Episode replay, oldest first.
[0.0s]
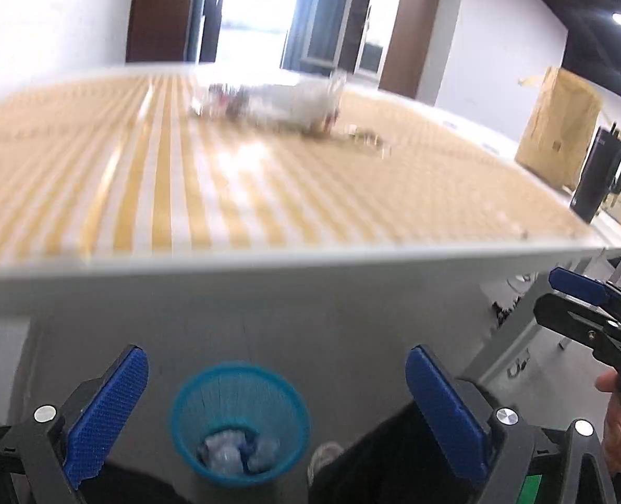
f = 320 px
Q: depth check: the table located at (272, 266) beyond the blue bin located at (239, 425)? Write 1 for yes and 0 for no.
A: 0
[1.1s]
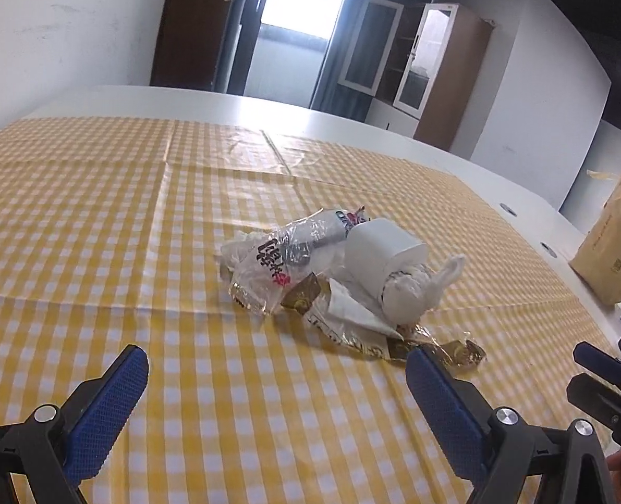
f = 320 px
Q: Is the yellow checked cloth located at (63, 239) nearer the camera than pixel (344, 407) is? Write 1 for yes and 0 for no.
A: 0
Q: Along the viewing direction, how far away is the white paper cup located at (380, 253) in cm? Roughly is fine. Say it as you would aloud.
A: twenty-seven centimetres
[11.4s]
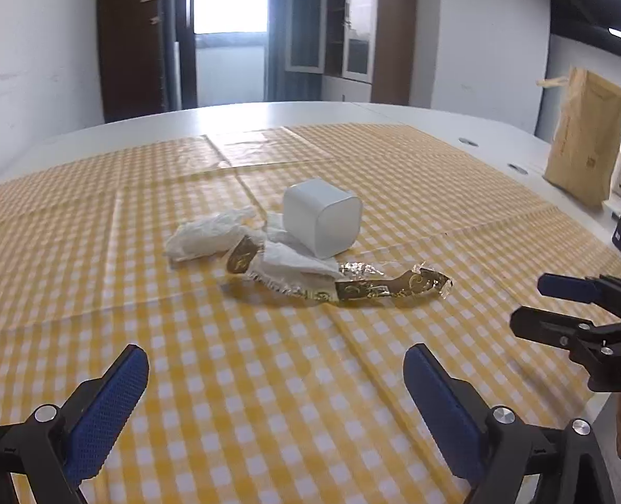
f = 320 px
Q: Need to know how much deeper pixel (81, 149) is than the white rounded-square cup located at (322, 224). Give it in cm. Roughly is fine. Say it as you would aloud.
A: thirty-two centimetres
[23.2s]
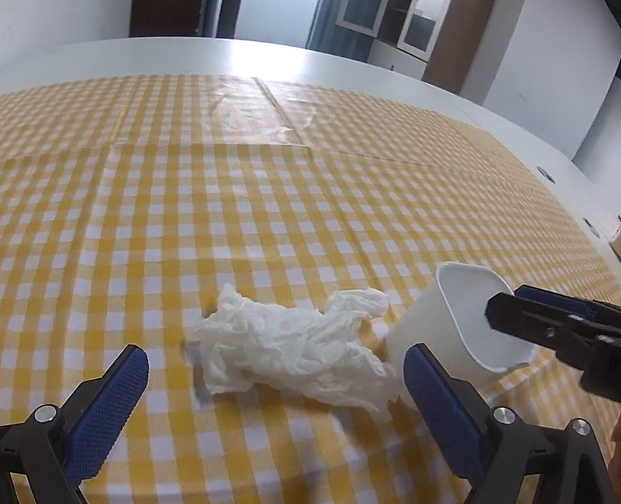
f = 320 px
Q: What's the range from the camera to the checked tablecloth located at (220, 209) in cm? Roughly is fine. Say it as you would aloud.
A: twenty-two centimetres
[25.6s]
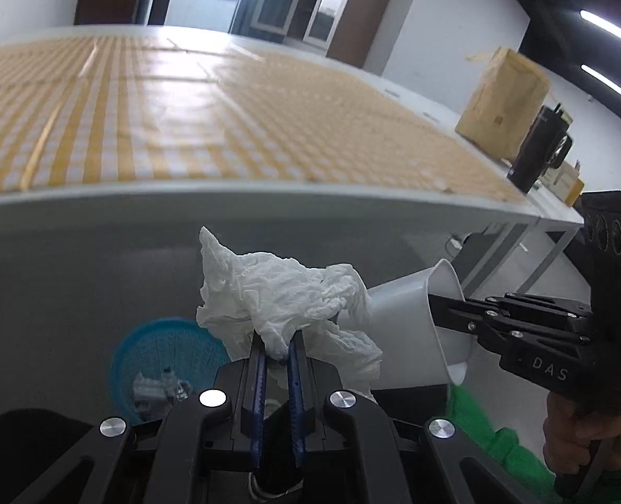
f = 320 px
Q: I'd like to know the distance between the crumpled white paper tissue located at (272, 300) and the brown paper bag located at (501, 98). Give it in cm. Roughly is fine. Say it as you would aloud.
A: ninety-two centimetres
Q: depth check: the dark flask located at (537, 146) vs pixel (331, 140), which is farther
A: the dark flask located at (537, 146)
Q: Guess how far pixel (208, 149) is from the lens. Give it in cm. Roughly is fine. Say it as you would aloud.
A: twenty-one centimetres
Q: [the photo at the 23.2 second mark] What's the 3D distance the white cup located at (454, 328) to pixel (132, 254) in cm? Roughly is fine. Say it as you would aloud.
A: eighteen centimetres
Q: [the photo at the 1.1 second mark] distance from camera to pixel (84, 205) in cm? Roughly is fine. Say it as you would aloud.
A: twenty-eight centimetres
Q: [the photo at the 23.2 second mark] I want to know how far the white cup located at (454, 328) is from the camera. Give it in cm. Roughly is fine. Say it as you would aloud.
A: twelve centimetres
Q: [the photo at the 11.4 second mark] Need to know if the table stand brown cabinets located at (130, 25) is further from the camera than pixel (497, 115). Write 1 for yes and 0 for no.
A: 0
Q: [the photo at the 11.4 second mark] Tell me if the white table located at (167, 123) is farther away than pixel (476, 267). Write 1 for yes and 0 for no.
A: 1
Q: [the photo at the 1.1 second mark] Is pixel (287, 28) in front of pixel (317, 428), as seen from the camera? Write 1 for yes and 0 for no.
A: 0
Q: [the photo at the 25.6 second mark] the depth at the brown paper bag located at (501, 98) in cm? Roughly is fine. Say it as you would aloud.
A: seventy centimetres
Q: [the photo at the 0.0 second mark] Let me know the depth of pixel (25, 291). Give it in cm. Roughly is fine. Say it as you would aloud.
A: twelve centimetres
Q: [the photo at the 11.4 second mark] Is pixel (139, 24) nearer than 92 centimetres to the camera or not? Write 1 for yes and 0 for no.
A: 0
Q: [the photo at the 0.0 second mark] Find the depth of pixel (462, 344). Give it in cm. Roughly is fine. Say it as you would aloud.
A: one hundred fifteen centimetres
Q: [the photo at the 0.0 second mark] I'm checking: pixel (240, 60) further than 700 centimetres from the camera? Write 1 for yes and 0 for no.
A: 0
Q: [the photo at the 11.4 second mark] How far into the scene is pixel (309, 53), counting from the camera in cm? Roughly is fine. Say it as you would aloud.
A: two hundred seventy-six centimetres
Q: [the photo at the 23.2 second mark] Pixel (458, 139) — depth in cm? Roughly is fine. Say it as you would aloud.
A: fifty-three centimetres
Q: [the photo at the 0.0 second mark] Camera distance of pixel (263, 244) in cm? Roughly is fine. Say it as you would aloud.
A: seventeen centimetres
